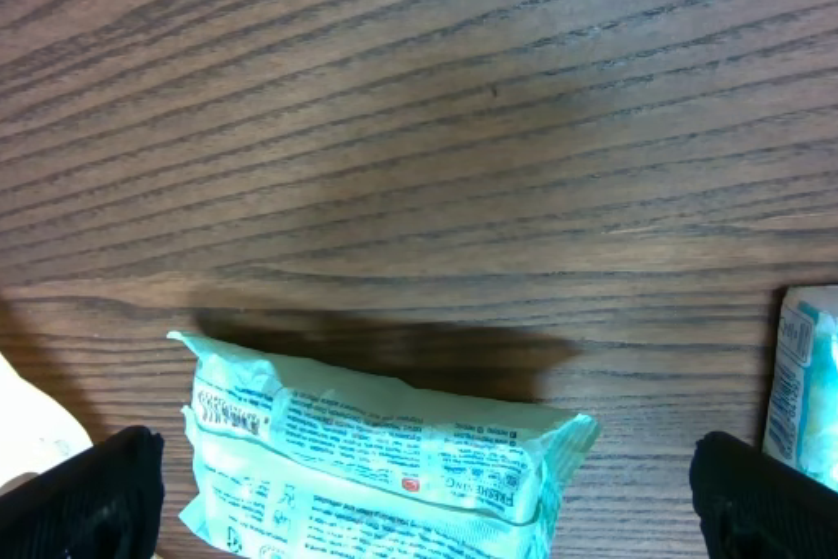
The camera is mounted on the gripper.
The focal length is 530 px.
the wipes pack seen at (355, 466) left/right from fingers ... 2.4 centimeters left.
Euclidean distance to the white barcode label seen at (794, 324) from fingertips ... 10.2 centimeters.
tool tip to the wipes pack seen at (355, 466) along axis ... 4.0 centimeters.
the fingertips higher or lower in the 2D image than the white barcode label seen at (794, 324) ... Lower.
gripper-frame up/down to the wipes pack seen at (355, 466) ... 4.4 centimeters down.
